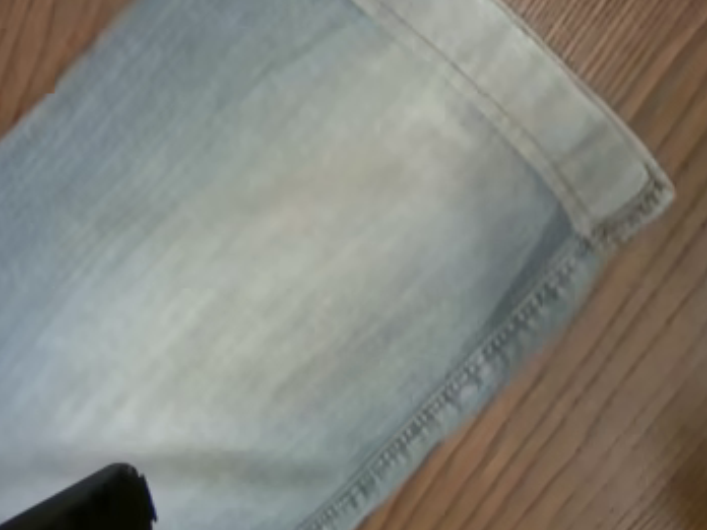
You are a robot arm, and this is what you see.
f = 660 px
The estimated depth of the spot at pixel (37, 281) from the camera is 32 cm.
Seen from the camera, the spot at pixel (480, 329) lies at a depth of 27 cm.
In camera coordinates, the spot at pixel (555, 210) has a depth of 25 cm.
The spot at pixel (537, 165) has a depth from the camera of 24 cm.
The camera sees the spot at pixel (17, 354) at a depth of 33 cm.
